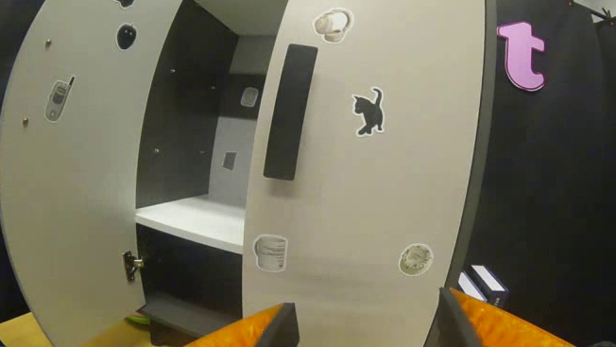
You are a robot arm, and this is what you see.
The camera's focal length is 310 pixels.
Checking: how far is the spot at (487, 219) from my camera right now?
76.5 centimetres

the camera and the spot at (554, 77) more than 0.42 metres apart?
Yes

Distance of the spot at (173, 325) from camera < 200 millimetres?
No

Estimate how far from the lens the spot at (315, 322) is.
38.3 centimetres

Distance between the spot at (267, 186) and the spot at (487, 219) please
70.8 centimetres

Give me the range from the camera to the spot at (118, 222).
41.0 centimetres

